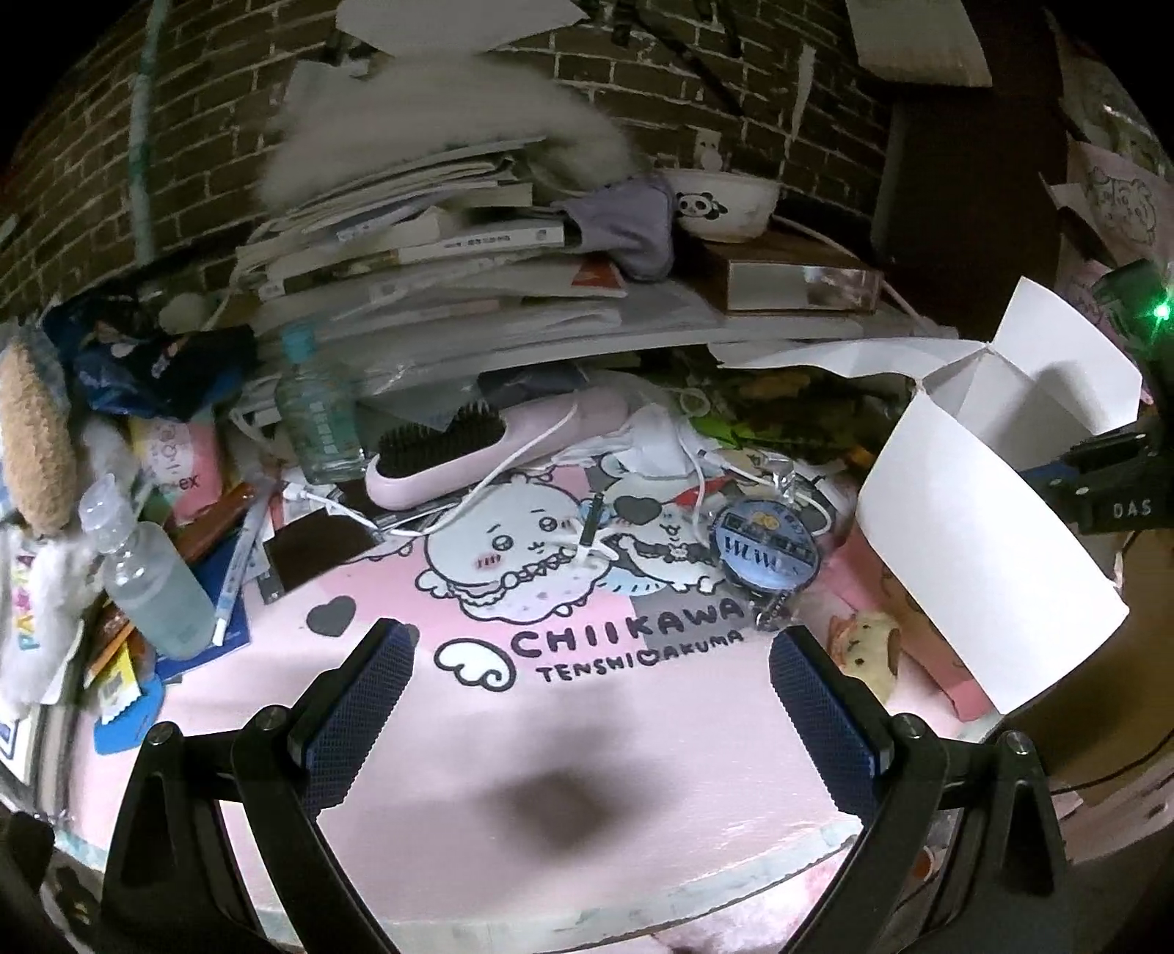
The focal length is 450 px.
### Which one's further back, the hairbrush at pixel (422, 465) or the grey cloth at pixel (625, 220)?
The grey cloth

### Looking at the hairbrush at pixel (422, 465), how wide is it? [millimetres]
43 mm

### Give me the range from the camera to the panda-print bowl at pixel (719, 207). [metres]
0.292 m

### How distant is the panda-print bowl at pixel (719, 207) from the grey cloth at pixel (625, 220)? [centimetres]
7.7 cm

